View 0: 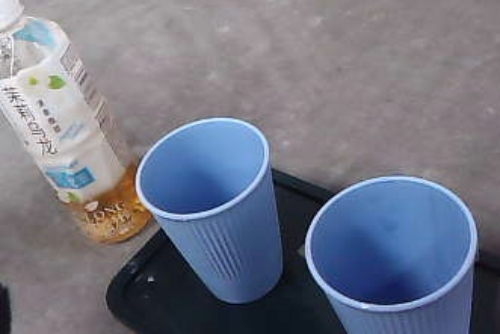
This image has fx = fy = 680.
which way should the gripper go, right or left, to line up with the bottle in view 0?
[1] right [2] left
2
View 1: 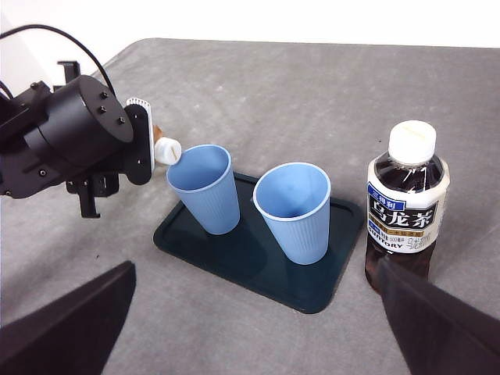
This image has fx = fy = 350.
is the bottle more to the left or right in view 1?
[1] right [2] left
1
